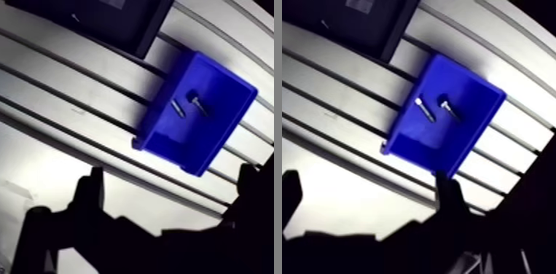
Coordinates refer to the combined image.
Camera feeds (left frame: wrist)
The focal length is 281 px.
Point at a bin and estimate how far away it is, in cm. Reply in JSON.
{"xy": [165, 146], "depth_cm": 43.1}
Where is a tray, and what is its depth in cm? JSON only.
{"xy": [106, 14], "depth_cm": 35.6}
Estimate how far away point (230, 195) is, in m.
0.501
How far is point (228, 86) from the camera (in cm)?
39.2
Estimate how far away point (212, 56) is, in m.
0.385
